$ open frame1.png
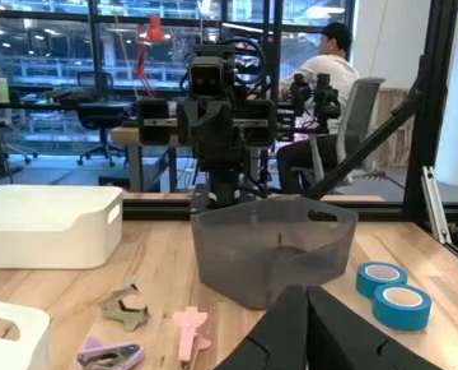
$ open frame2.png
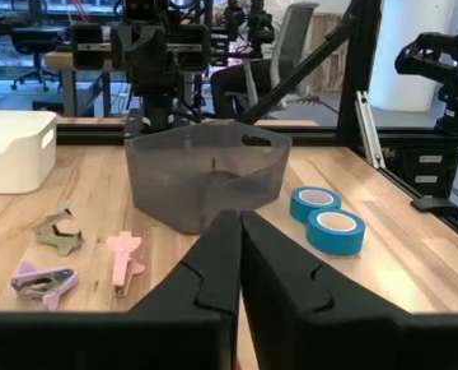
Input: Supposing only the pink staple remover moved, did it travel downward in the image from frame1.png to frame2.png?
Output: No
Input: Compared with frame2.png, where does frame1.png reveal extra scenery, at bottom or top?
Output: Top
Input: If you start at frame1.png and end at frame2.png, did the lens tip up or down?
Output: Down
